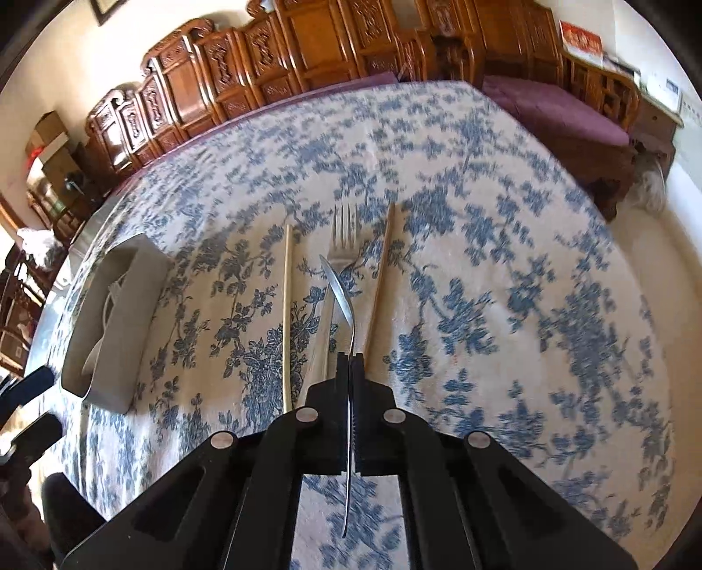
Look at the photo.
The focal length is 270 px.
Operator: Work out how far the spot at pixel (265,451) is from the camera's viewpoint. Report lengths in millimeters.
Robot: 61
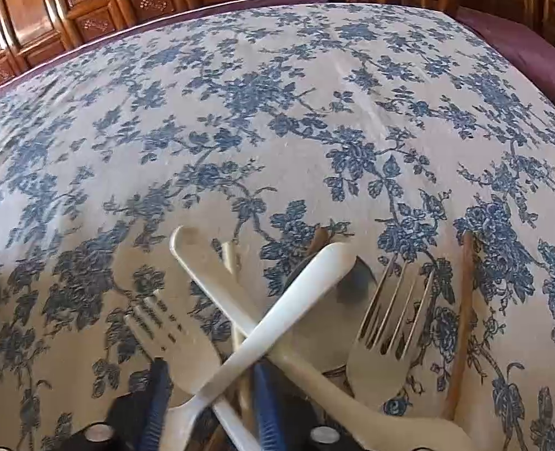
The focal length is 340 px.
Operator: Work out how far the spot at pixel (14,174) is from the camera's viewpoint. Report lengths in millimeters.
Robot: 255
